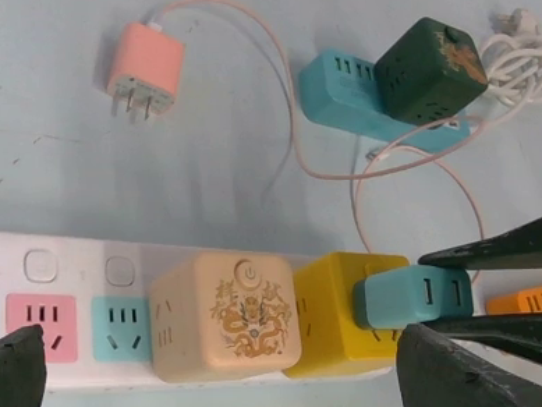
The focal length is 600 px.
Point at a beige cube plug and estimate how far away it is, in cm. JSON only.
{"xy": [223, 297], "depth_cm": 27.6}
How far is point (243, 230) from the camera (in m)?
0.407
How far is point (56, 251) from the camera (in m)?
0.306
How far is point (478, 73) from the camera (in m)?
0.443
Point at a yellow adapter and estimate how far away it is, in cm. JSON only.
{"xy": [346, 350], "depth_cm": 30.5}
